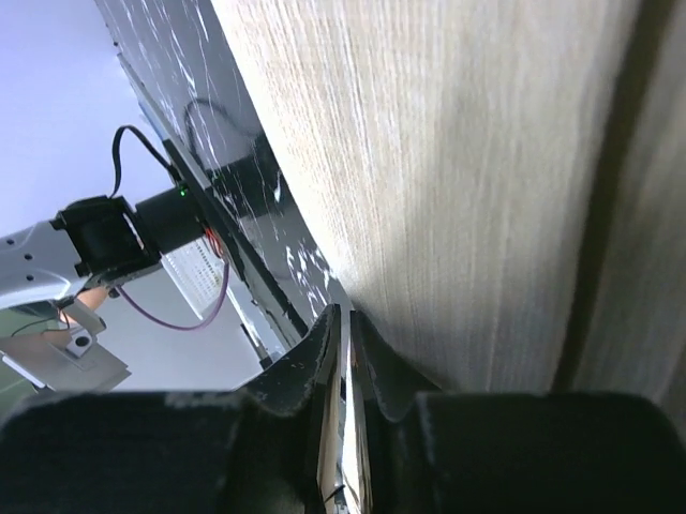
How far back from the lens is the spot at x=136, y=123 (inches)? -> About 26.9 in
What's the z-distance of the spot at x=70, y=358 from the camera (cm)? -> About 89.0 cm
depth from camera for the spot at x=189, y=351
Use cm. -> About 196.6 cm
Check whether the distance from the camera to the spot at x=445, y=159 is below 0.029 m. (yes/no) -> No
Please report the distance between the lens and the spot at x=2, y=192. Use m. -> About 0.645 m
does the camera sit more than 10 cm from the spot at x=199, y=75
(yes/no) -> Yes
